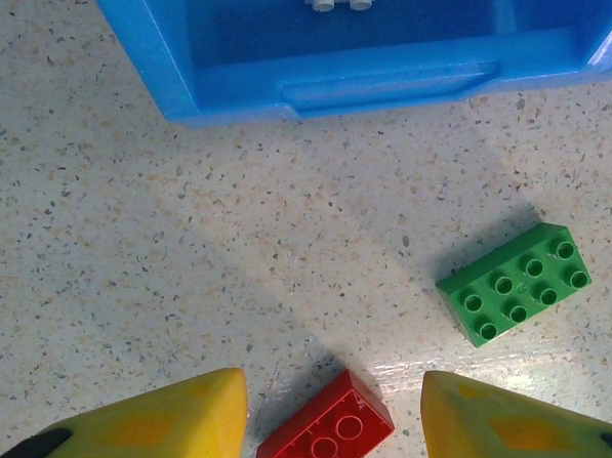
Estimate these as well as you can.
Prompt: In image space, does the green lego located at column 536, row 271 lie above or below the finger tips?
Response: above

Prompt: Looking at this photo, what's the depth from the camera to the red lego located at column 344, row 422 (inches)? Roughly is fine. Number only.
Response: 8

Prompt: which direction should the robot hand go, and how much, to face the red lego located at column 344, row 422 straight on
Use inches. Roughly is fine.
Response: 0 right and 4 down

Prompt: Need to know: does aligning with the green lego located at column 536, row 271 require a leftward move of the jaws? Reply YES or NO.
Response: NO

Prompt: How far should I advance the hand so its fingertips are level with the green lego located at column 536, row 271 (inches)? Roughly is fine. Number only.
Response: 4

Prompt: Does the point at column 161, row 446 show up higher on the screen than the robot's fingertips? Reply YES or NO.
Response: NO

